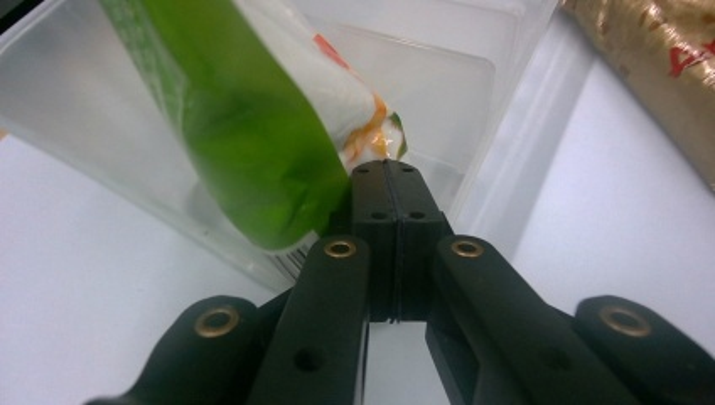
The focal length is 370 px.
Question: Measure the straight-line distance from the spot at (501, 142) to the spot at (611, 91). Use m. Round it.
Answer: approx. 0.06 metres

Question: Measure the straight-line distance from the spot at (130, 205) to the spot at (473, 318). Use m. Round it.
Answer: approx. 0.19 metres

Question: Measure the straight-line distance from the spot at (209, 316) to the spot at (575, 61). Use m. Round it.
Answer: approx. 0.22 metres

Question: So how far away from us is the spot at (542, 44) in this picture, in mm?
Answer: approx. 203 millimetres

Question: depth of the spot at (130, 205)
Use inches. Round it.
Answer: approx. 8 inches

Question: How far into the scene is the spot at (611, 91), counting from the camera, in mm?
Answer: approx. 182 millimetres

